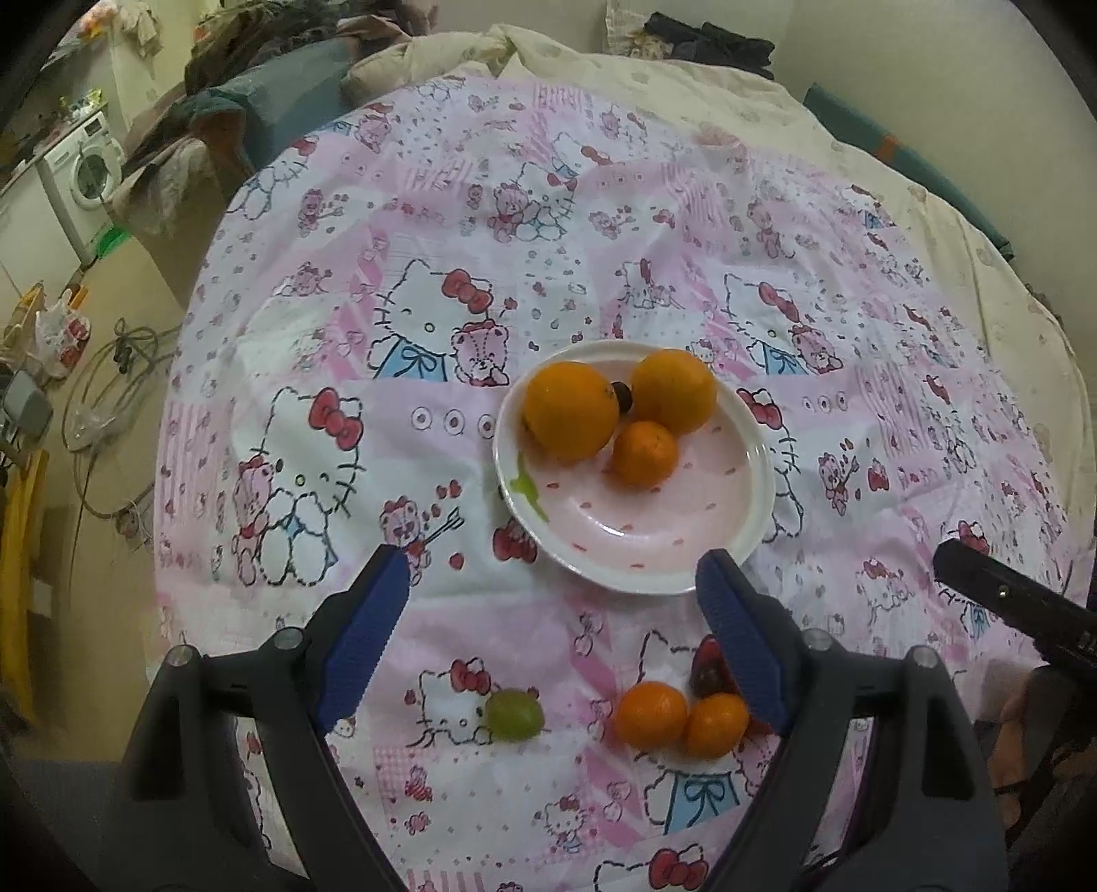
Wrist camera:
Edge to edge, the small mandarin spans 44 millimetres.
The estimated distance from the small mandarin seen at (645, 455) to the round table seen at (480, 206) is 297 millimetres.
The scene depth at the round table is 375 millimetres.
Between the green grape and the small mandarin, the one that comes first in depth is the green grape.
